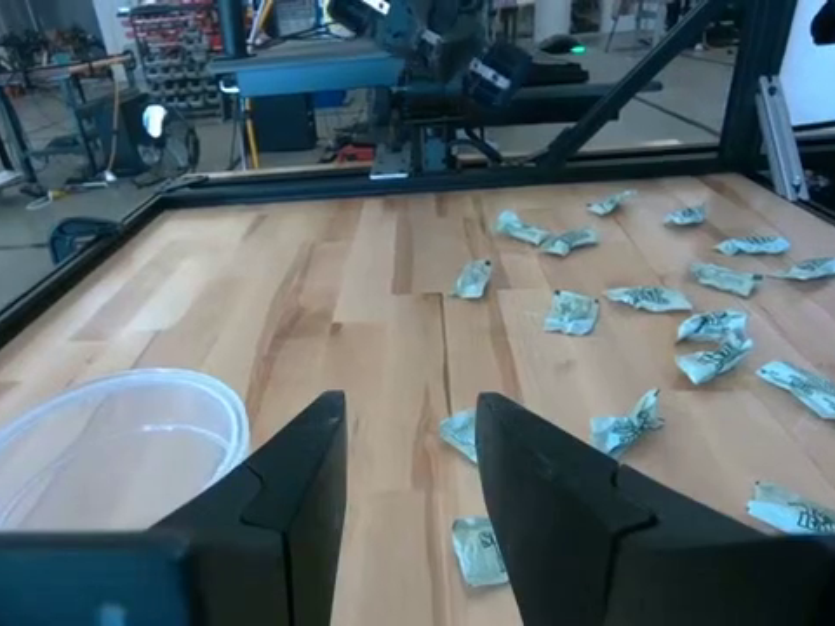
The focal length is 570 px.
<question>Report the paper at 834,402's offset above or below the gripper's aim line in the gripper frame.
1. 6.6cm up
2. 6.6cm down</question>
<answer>2. 6.6cm down</answer>
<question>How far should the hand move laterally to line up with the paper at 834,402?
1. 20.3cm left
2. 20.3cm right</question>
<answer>2. 20.3cm right</answer>
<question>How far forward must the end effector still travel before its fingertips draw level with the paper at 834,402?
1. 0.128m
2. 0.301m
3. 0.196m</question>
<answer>1. 0.128m</answer>
